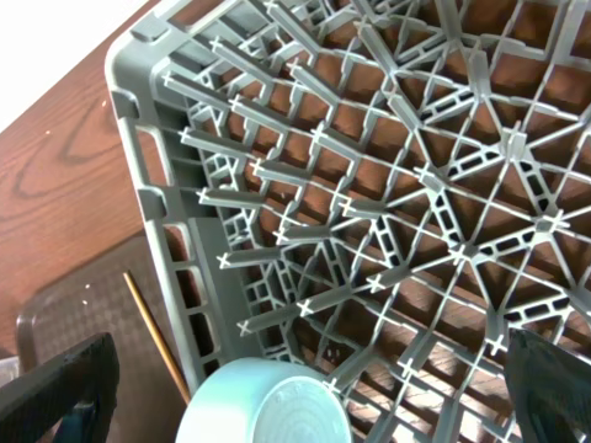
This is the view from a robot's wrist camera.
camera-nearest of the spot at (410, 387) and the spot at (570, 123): The spot at (570, 123).
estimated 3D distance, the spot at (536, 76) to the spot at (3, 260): 685 millimeters.
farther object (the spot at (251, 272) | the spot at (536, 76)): The spot at (251, 272).
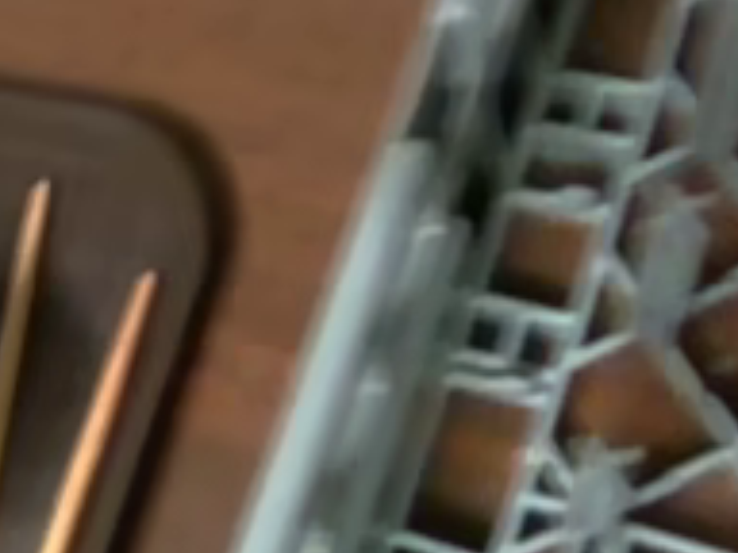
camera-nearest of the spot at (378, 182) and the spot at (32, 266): The spot at (378, 182).
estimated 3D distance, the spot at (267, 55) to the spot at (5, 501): 158 millimeters.
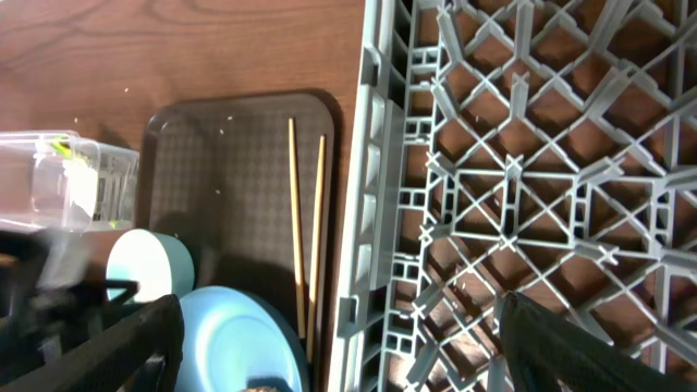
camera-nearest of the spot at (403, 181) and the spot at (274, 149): The spot at (403, 181).
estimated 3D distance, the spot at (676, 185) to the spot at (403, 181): 198 millimeters.
